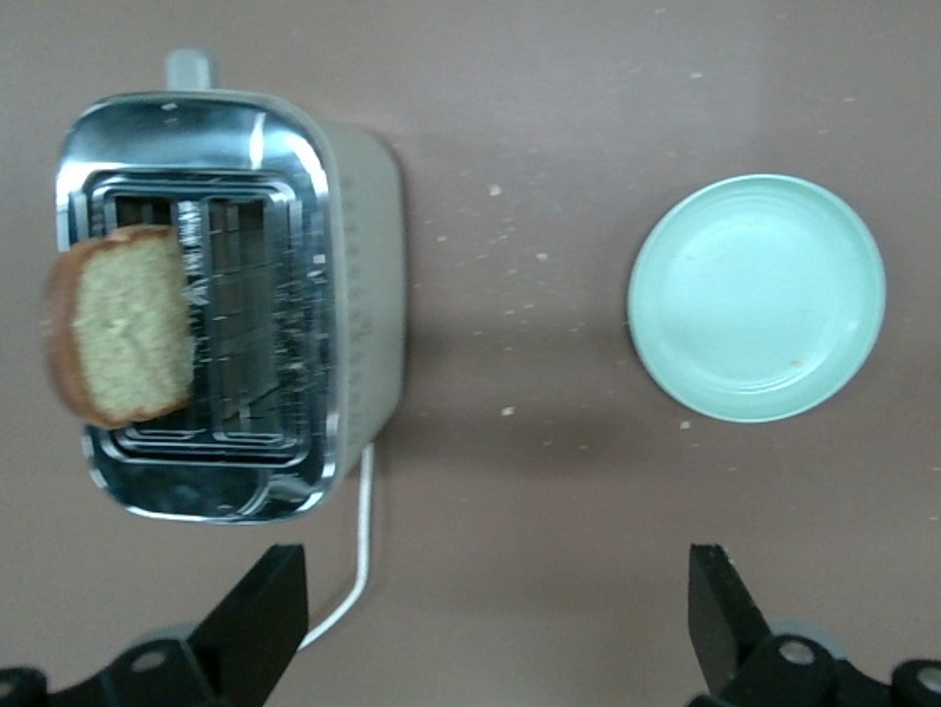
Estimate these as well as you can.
(1) If the right side of the image is trimmed away right up to the gripper, is the toaster removed?
Solution: No.
(2) Moving the toaster away from the photo's centre by pushing: which side is the pusher on, right or left?
Solution: Right.
(3) To tow the pale green plate located at 757,287 toward the nearer side edge of the picture, do you pull it right?
Solution: Yes.
